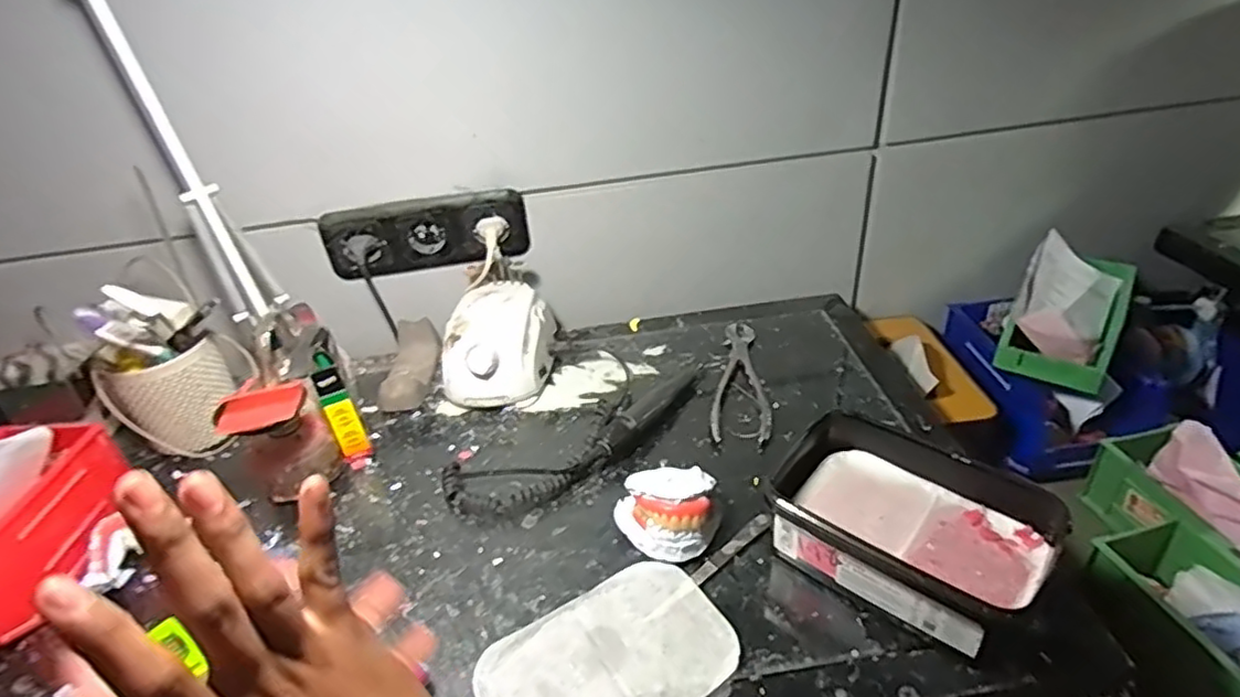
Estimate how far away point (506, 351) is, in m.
0.70
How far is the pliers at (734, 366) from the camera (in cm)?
71.5
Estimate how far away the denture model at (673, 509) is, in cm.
55.0
